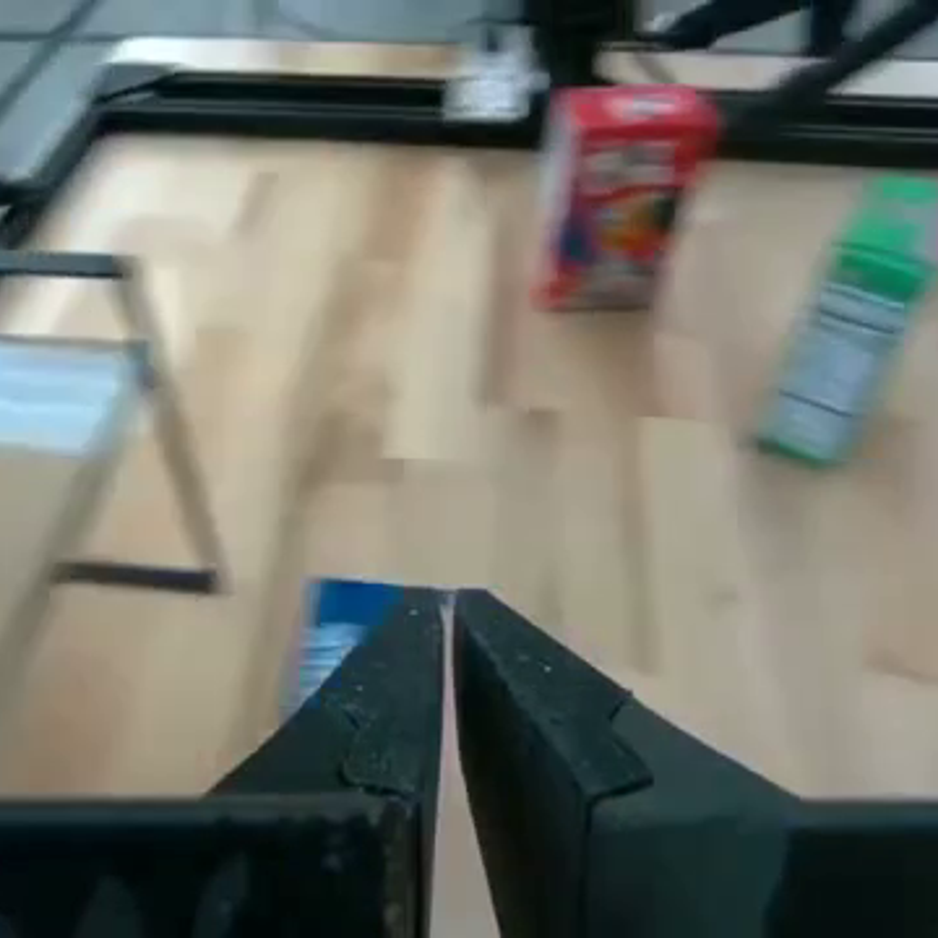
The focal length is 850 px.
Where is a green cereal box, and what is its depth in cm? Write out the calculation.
Pixel: (887, 251)
Edge pixels: (794, 455), (922, 181)
Apparent span = sqrt((922 - 794)^2 + (455 - 181)^2) = 302 px
Actual span ≈ 13.5 cm
Depth = focal length * actual span / apparent span = 850 * 13.5 / 302 = 38.0 cm
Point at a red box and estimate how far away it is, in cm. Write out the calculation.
Pixel: (631, 139)
Edge pixels: (622, 304), (635, 86)
Apparent span = sqrt((635 - 622)^2 + (304 - 86)^2) = 218 px
Actual span ≈ 12.1 cm
Depth = focal length * actual span / apparent span = 850 * 12.1 / 218 = 47.2 cm
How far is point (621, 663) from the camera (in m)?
0.362
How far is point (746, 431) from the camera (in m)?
0.448
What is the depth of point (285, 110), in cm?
66.4
